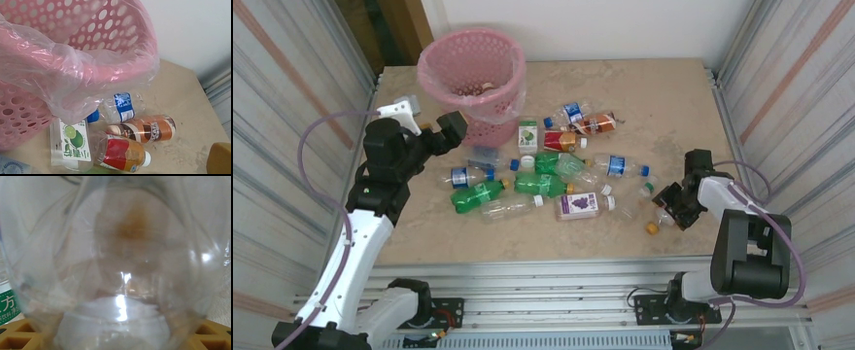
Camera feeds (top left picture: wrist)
Looking at this frame, how far are the fingertips from the lime-labelled bottle seen at [73, 143] (mm)? 324
